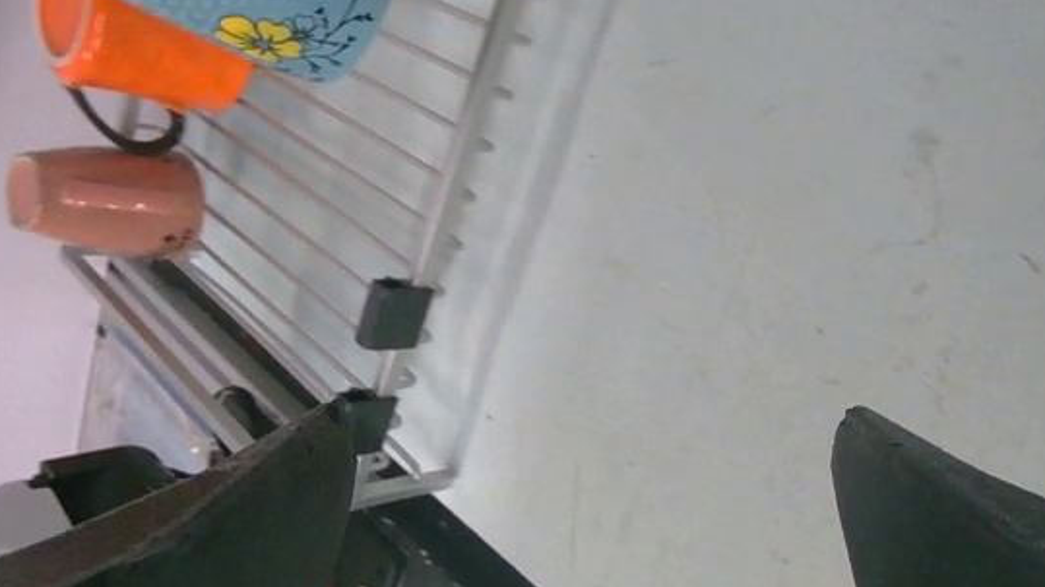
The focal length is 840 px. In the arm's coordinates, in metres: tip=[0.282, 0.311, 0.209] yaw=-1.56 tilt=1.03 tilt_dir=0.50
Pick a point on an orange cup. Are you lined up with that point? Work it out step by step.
Orange cup: at (117, 49)
Where the gripper would land if lowered vertically: (929, 358)
Error right in the picture ≈ -0.363 m
Error up in the picture ≈ 0.148 m
Picture right, in the arm's axes = (cos(yaw), sin(yaw)) = (cos(-1.56), sin(-1.56)) = (0.011, -1.000)
Picture up, in the arm's axes = (-sin(yaw), cos(yaw)) = (1.000, 0.011)
Move = error right * picture right + error up * picture up = -0.363 * (0.011, -1.000) + 0.148 * (1.000, 0.011) = (0.144, 0.365) m
New position = tip + move = (0.282, 0.311) + (0.144, 0.365) = (0.426, 0.676) m
Distance to move = sqrt(0.144^2 + 0.365^2) = 0.392 m
Lined up (within 0.02 m)? 0.392 >= 0.02, so no
